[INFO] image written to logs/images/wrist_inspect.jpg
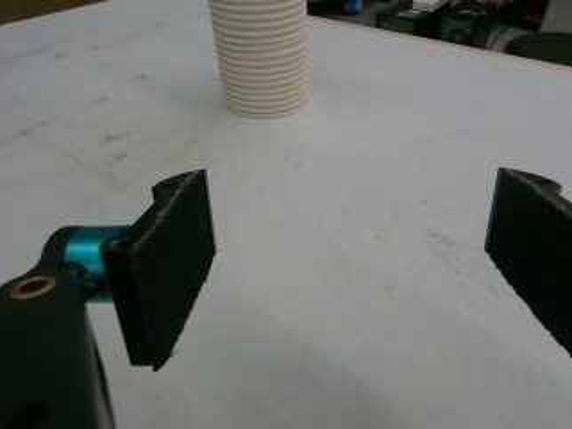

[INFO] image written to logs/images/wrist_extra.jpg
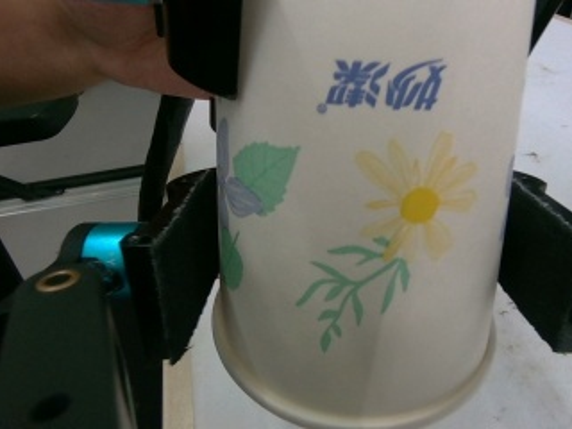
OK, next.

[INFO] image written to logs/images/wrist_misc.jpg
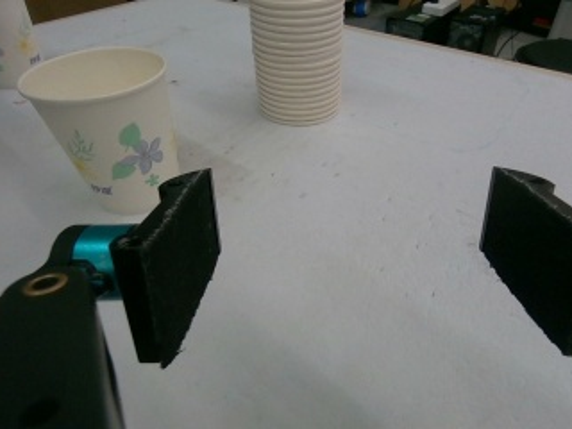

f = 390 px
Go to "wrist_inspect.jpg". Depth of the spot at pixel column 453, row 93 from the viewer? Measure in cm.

32.8 cm

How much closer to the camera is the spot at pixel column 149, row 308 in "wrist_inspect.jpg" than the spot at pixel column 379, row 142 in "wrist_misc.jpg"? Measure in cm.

21.8 cm

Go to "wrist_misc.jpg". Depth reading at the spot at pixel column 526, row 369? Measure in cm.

15.8 cm

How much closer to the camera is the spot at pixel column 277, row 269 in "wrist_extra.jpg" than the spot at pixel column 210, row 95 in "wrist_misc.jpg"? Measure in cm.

29.4 cm

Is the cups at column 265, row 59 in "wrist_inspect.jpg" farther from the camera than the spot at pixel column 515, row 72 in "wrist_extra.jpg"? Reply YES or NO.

YES

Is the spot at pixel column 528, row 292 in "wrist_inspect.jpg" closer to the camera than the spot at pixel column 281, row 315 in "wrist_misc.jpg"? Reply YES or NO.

YES

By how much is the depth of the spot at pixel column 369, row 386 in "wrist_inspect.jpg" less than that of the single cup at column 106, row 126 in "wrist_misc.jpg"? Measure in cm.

5.6 cm

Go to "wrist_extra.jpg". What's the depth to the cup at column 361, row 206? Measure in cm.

6.8 cm

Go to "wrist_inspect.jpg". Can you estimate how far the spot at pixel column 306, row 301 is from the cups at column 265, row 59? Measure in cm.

18.7 cm

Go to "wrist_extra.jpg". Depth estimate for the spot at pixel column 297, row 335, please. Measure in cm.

7.9 cm

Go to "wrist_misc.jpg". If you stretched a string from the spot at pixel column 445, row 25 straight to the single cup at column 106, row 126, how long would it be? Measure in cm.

172.3 cm

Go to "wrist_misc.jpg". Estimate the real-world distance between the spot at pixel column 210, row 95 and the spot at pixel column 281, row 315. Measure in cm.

25.3 cm

